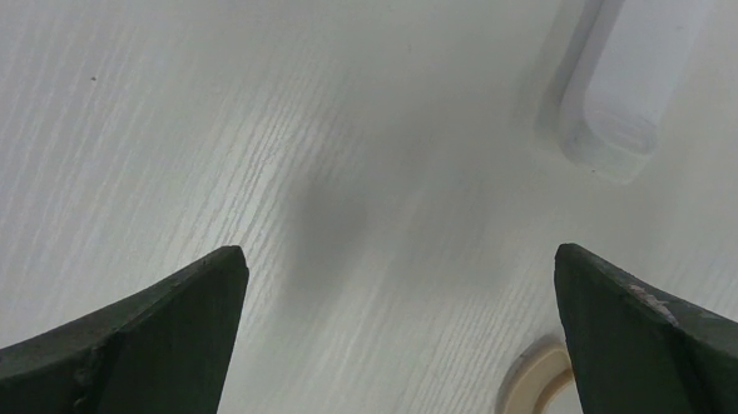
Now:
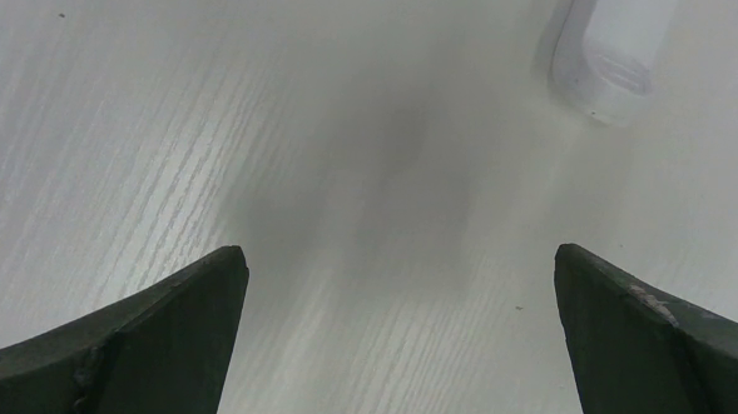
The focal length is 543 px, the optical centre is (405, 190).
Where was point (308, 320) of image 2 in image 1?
[313, 364]
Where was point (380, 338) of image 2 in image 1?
[382, 383]
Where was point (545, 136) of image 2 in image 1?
[550, 188]
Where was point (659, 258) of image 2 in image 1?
hidden
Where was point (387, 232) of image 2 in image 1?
[389, 281]
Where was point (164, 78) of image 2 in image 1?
[179, 135]
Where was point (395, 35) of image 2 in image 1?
[397, 90]
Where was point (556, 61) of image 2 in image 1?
[561, 114]
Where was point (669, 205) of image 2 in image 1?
[684, 258]
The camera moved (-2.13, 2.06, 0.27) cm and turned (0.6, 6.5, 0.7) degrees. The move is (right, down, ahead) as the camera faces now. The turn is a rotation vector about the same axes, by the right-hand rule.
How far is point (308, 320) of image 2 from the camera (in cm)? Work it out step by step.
Match in image 1: (313, 364)
Lens distortion: small
With the camera's turn undone = (313, 364) rotated by (-0.6, -6.5, -0.7) degrees = (250, 376)
Shift in x = 250 - 308 = -58 px
Pixels from centre = 250 - 405 = -155 px
Depth = (focal length · move right - pixels from centre · move ahead) / shift = (543 · (-2.13) - (-155) · 0.27) / (-58) = (-1156.59 - (-41.85)) / (-58) = -1114.74 / (-58) = 19.2 cm
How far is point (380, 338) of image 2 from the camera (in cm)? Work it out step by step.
Match in image 1: (382, 383)
Lens distortion: small
With the camera's turn undone = (382, 383) rotated by (-0.6, -6.5, -0.7) degrees = (322, 392)
Shift in x = 322 - 380 = -58 px
Pixels from centre = 322 - 405 = -83 px
Depth = (focal length · move right - pixels from centre · move ahead) / shift = (543 · (-2.13) - (-83) · 0.27) / (-58) = (-1156.59 - (-22.41)) / (-58) = -1134.18 / (-58) = 19.6 cm
